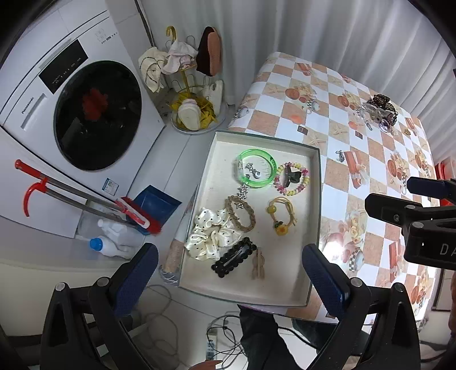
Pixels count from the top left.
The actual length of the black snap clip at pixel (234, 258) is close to 8 centimeters.
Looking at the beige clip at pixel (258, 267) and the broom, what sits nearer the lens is the beige clip.
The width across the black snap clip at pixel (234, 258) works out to 3 centimeters.
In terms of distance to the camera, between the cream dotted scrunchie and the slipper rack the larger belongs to the slipper rack.
